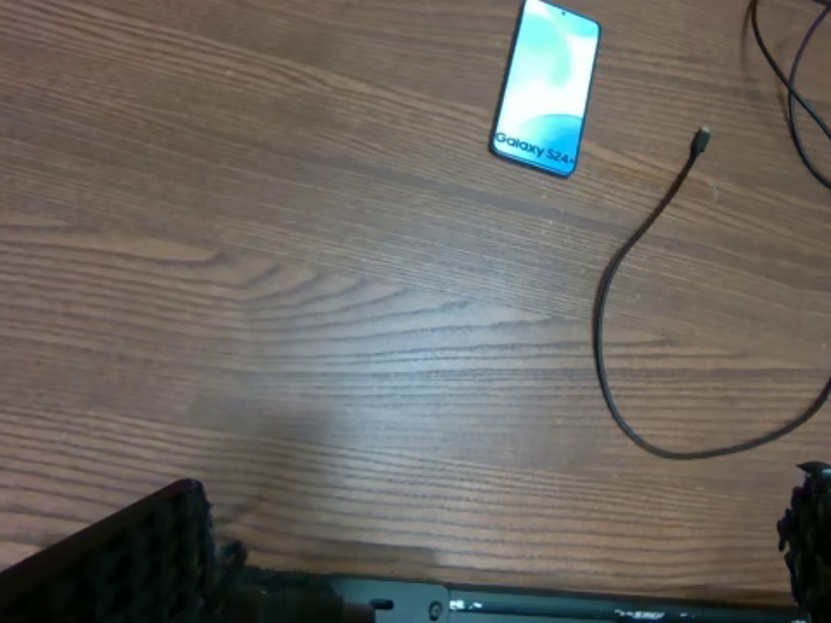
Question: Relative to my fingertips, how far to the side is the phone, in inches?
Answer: Right 1.9 in.

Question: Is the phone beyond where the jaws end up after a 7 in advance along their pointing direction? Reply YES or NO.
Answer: YES.

